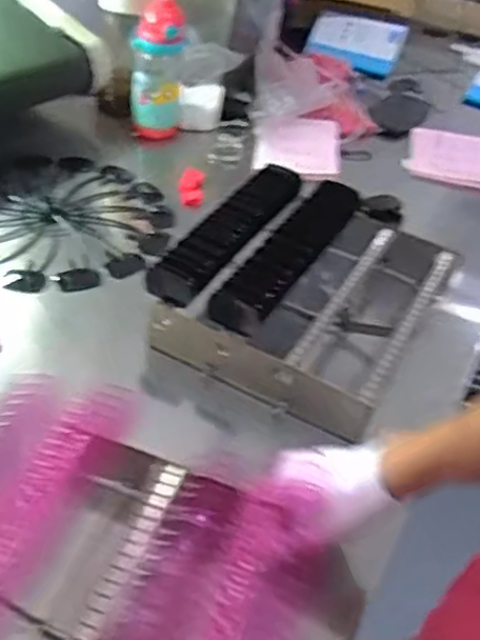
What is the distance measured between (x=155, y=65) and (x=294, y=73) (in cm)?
28.5

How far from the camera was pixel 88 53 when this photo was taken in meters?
1.10

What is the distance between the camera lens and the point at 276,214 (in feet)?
2.87

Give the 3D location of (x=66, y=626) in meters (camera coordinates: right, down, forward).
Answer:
(-0.135, 0.238, 0.525)

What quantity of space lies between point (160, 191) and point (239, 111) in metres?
0.26

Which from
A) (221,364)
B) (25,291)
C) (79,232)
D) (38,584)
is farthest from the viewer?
(79,232)

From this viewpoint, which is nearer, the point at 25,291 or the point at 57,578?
the point at 57,578

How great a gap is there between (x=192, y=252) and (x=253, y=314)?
104 millimetres

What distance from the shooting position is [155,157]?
1156mm

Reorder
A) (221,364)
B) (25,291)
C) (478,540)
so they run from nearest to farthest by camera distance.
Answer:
(478,540) < (221,364) < (25,291)

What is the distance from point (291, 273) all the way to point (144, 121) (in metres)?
0.53

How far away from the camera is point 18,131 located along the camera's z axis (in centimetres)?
108.0

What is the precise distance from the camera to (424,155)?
47.89 inches

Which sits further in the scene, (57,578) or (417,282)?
(417,282)

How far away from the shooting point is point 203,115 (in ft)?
3.98

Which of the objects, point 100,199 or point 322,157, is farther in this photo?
point 322,157

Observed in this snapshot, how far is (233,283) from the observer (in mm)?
737

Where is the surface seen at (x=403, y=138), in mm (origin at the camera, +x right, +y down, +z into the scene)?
(271, -310, 1279)

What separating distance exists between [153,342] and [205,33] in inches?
25.78

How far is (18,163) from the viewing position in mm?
1046

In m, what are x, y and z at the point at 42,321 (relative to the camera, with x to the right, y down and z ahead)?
(-0.230, 0.002, 0.792)

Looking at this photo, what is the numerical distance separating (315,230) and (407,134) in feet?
1.79

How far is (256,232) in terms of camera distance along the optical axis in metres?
0.85
